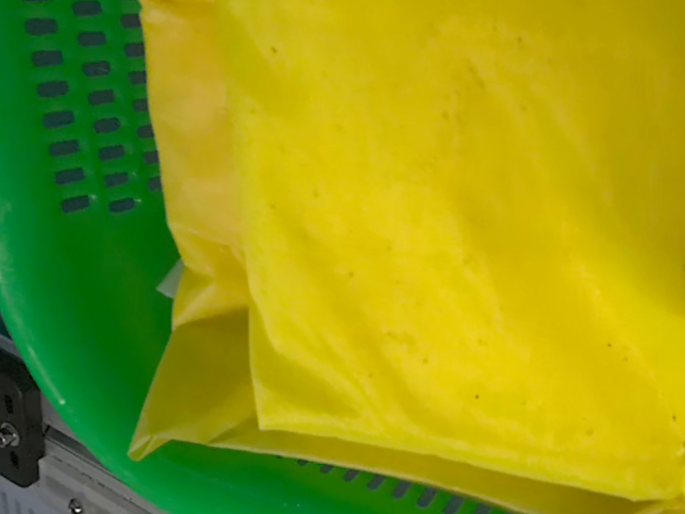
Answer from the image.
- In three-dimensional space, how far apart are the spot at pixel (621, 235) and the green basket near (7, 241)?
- Roughly 16 centimetres.
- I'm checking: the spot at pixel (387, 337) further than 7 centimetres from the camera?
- Yes.
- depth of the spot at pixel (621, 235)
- Roughly 12 centimetres.
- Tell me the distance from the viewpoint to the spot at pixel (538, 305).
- Roughly 14 centimetres.
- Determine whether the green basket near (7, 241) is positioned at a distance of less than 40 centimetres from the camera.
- Yes.
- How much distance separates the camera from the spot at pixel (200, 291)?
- Roughly 22 centimetres.
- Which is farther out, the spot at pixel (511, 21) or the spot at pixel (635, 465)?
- The spot at pixel (635, 465).
